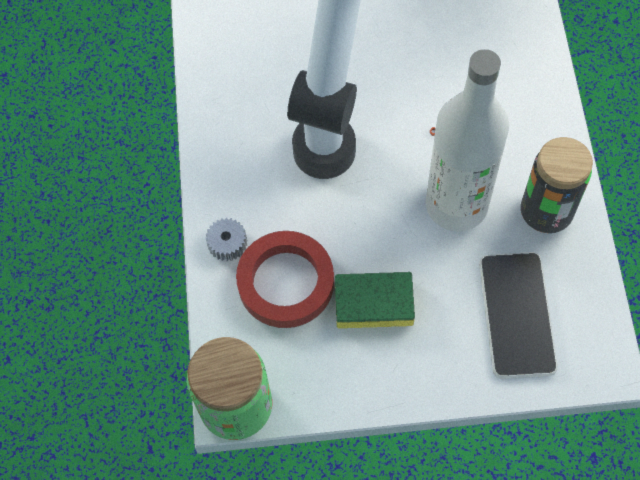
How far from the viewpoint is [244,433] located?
118.1 cm

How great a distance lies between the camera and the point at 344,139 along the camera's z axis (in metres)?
1.318

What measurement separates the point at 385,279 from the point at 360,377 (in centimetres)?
11.5

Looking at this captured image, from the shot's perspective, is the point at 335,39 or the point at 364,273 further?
the point at 364,273

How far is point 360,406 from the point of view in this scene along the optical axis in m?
1.217

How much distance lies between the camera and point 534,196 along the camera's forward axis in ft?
4.059

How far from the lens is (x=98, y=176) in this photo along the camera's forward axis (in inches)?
94.05

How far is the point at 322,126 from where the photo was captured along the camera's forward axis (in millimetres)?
1232

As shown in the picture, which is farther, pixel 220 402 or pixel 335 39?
pixel 335 39

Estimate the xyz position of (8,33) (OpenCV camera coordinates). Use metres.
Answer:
(-0.726, -0.481, 2.551)

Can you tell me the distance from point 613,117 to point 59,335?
128.1cm

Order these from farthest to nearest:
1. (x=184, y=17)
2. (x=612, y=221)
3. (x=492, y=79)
(x=612, y=221), (x=184, y=17), (x=492, y=79)

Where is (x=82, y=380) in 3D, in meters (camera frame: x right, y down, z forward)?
(-0.477, 0.282, 2.197)

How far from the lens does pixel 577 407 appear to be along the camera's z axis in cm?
121.2

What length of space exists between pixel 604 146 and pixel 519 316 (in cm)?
124.1

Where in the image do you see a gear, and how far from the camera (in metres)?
[223,233], 1.291 metres

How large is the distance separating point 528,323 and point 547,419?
95.5cm

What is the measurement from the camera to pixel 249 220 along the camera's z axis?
4.316 ft

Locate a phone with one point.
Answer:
(517,316)
